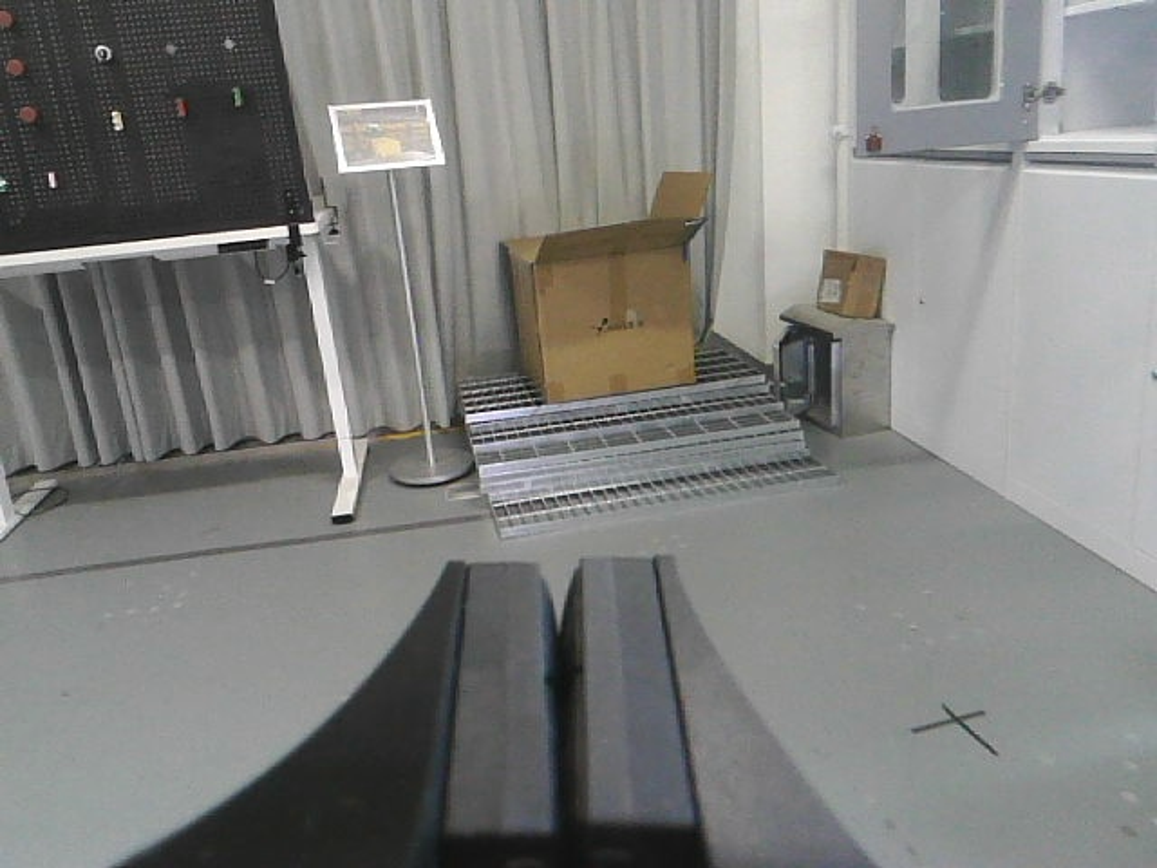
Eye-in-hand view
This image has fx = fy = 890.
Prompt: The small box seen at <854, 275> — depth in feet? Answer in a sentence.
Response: It's 9.1 feet away.

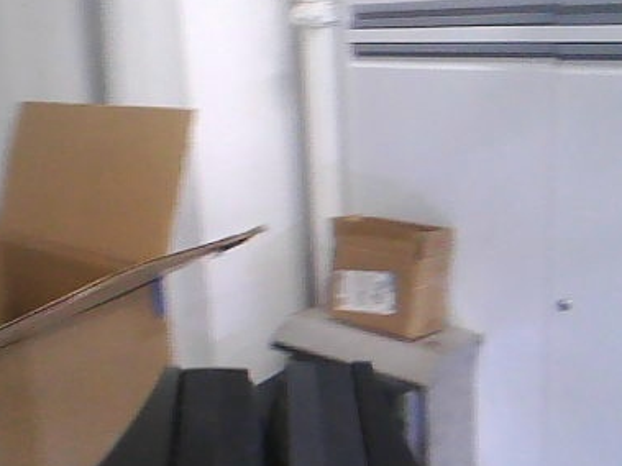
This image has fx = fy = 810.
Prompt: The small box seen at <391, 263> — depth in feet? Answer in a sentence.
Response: It's 4.8 feet away.

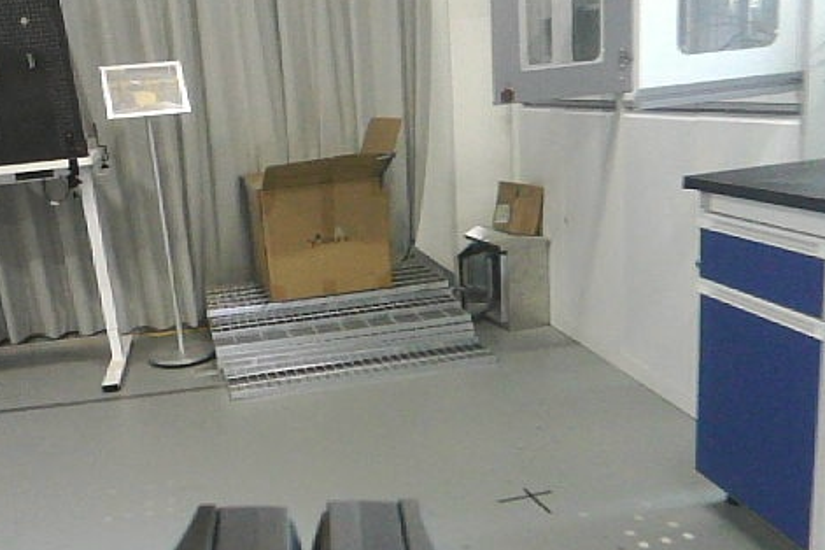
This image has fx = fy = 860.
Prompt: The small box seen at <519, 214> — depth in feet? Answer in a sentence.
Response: It's 11.1 feet away.

